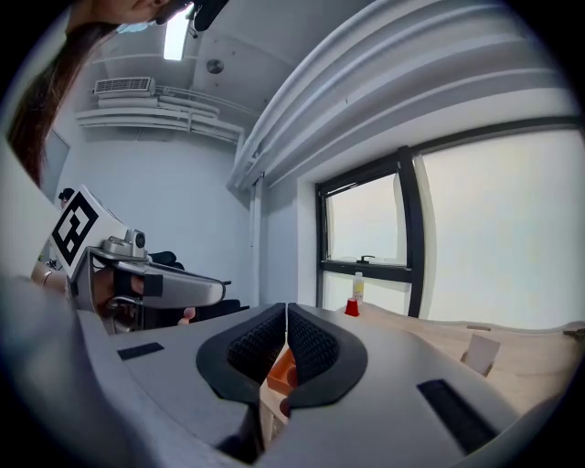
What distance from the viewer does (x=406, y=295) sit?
0.765 meters

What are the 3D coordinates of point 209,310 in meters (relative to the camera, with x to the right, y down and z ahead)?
(-0.774, 0.714, 1.126)

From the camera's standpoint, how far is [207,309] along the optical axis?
113.2 cm

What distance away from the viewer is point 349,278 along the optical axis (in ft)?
3.870

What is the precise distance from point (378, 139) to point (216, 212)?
1.990m

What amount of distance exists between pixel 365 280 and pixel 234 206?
6.262 ft

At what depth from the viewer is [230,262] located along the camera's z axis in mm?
1877

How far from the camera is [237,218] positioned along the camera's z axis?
1976 mm

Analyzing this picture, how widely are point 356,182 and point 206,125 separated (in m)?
2.062

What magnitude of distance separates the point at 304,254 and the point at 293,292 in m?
0.390

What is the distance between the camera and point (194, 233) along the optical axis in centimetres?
163.2

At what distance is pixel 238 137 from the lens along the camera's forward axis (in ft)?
5.573

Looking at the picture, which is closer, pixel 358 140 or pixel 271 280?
pixel 358 140

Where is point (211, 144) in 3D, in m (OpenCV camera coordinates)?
(-1.234, -1.428, 1.767)

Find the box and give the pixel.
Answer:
(280, 368)

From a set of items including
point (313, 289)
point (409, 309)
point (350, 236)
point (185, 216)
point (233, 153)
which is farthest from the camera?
point (233, 153)

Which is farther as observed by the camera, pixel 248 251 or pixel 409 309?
pixel 248 251

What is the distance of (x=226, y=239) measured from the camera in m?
1.867
